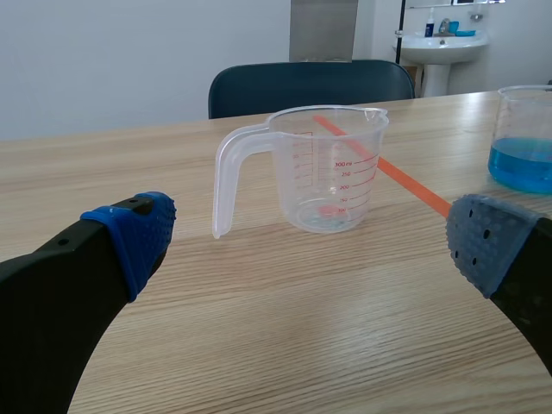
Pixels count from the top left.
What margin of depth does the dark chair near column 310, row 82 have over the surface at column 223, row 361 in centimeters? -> 55.1 cm
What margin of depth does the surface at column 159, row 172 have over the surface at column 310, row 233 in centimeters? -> 13.2 cm
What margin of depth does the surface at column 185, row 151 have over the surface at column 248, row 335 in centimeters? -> 28.4 cm
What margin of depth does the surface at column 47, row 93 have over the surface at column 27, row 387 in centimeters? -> 79.2 cm
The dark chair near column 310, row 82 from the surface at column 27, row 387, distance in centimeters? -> 75.0 cm
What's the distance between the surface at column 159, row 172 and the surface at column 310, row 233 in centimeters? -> 22.9 cm
